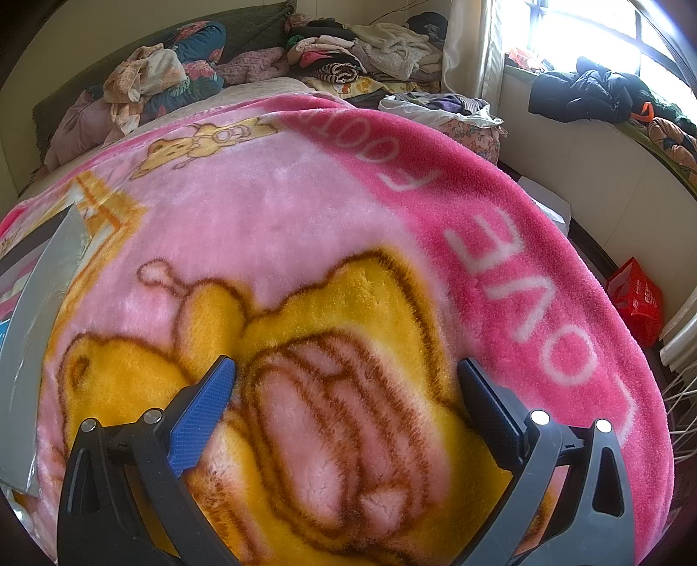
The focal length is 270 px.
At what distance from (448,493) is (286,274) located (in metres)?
0.114

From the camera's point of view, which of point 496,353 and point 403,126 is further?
point 403,126

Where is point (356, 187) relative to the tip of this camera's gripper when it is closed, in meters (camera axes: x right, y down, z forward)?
(0.006, -0.102, 0.040)

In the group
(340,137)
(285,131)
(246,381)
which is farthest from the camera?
(285,131)

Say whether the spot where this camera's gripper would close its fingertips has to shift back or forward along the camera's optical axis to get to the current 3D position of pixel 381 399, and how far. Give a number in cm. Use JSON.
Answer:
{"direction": "back", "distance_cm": 4.5}

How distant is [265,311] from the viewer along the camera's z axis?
0.366 feet

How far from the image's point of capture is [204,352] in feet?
0.316

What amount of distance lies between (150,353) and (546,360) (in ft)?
0.565

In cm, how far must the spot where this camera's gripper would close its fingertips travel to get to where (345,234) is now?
6.4

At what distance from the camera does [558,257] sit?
11.6 centimetres

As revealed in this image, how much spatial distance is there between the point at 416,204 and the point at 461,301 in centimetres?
6.9

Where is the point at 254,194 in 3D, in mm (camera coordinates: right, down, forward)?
(-65, -64, 173)

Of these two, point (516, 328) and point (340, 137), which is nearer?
point (516, 328)

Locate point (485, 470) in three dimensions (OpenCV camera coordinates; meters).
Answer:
(0.048, 0.063, 0.066)

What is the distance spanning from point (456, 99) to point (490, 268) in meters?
1.225

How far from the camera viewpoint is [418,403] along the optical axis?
8.3 centimetres

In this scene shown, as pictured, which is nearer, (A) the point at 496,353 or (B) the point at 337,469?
(B) the point at 337,469

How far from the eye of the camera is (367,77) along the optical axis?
1065 millimetres

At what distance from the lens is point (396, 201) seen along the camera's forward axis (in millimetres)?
154

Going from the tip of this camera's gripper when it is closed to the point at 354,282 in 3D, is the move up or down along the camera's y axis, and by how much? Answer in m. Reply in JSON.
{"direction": "up", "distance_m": 0.038}

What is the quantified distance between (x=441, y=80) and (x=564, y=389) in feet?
5.134

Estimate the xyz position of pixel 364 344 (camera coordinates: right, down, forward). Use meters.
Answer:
(0.007, 0.022, 0.098)

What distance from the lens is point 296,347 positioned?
9.9cm

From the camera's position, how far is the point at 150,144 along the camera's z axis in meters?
0.325

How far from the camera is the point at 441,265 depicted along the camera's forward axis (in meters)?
0.119

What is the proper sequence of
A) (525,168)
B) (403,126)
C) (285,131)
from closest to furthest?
1. (403,126)
2. (285,131)
3. (525,168)

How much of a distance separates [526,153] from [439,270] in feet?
4.656
